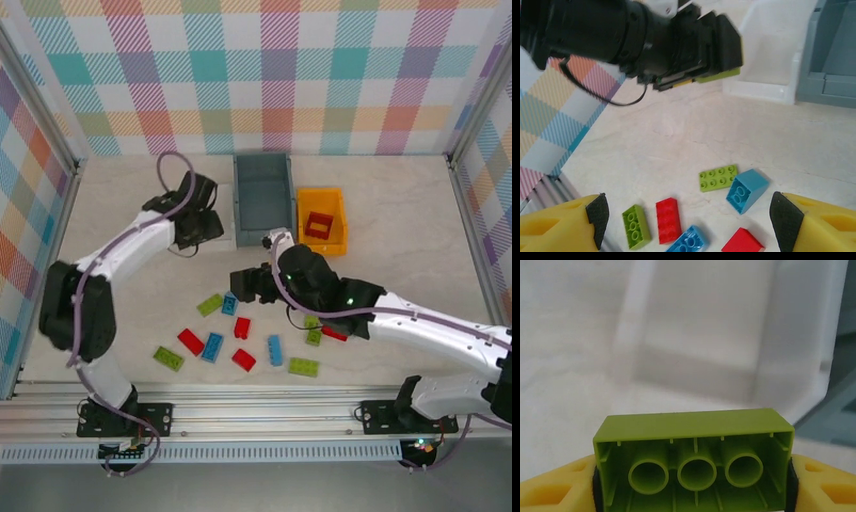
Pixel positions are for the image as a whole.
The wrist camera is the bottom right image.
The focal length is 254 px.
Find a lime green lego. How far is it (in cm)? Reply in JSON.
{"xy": [693, 468], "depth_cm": 9.2}
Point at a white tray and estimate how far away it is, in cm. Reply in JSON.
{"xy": [800, 349], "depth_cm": 15.6}
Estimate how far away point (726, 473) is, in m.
0.085
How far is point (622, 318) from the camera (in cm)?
19.7
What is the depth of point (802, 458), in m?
0.086
